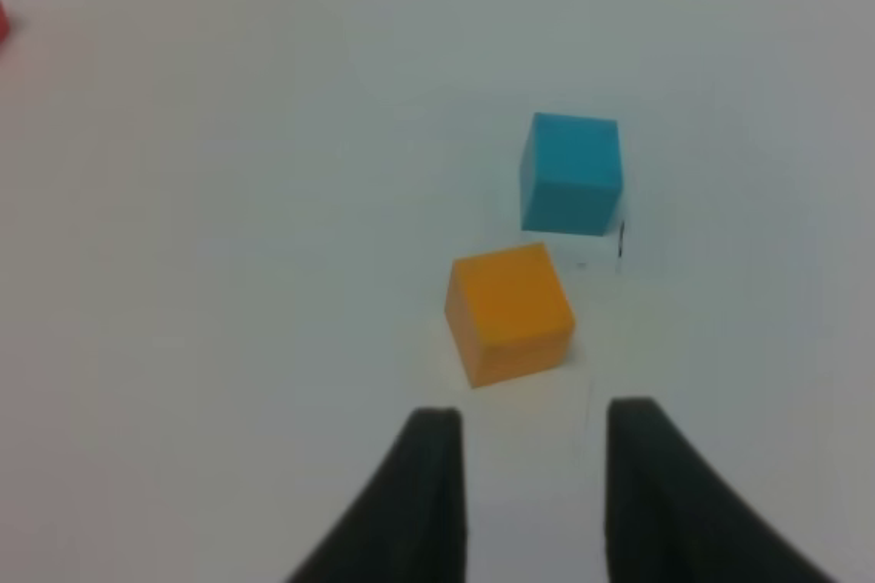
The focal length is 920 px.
If you pan a magnifier upward starting at the photo's bottom edge, which of the orange cube at pixel (511, 314) or the blue cube at pixel (572, 171) does it pass over first?
the orange cube
Should a centred tool travel towards or away from the left side of the frame to grab the blue cube at pixel (572, 171)?
away from
